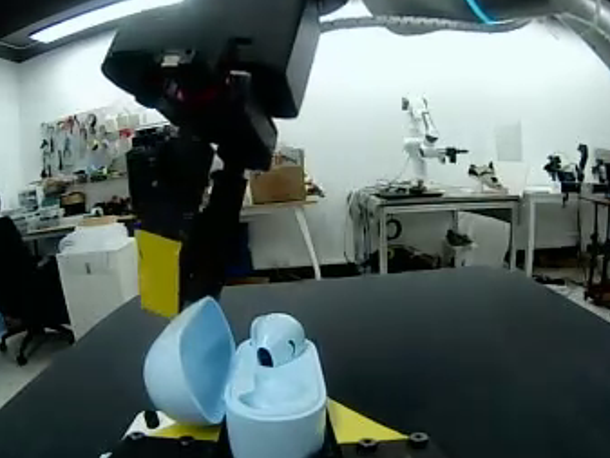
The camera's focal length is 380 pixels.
How much distance separates the camera from the point at [73, 47]? I need it in m.
Answer: 2.90 m
Determine the distance from the point at [326, 379] to the point at [484, 364]. I need it in m.
Answer: 0.16 m
If I'm looking through this camera, how far away is the point at [415, 40]? I need it in m.
Answer: 2.88 m
Does the camera see the point at [290, 82] at a greater distance than the point at [484, 364]? True or false?
Answer: False
